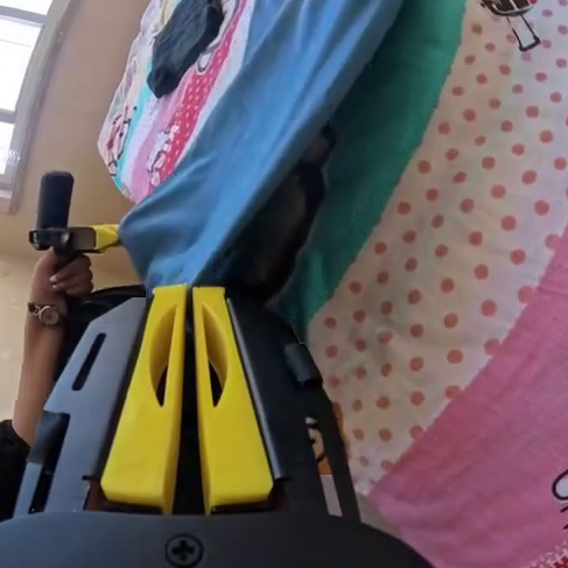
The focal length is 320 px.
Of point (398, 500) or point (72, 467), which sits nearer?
point (72, 467)

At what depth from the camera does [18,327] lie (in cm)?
87.0

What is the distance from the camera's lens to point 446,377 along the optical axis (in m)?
0.163

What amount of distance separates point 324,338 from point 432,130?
0.514 feet

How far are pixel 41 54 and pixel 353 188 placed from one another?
1556 mm

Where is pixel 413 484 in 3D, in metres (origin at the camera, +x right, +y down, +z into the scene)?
(0.082, 0.110, 0.164)

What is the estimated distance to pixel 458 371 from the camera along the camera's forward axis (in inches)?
6.25

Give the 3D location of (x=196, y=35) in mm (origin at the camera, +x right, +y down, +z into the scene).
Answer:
(-120, -435, 462)

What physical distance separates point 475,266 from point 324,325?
105 mm

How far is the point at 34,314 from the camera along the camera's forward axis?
35.6cm

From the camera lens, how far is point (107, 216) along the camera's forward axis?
1363mm

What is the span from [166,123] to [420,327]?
50.9 cm

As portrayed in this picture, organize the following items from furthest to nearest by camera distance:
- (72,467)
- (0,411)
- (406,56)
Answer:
1. (0,411)
2. (406,56)
3. (72,467)

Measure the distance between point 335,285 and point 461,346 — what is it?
94 millimetres

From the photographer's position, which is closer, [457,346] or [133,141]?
[457,346]

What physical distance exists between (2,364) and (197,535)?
3.539ft

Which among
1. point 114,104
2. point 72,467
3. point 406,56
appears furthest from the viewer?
point 114,104

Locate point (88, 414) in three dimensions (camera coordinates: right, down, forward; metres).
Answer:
(-0.044, 0.031, 0.061)

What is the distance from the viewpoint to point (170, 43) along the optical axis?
540mm

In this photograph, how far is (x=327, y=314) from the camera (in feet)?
0.747

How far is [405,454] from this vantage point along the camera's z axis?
17.2 centimetres

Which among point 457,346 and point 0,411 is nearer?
point 457,346

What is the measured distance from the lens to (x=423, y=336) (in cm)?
17.8
